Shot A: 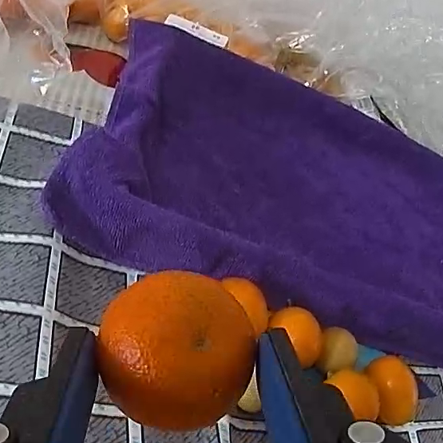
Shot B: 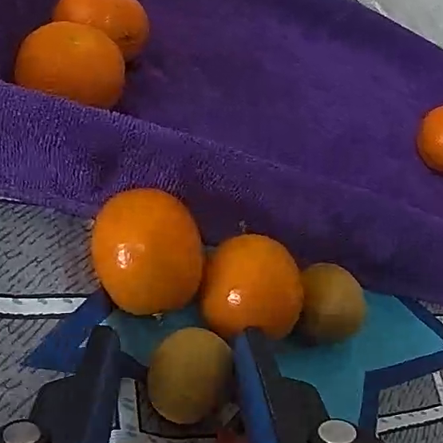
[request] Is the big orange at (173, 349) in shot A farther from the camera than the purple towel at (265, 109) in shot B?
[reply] no
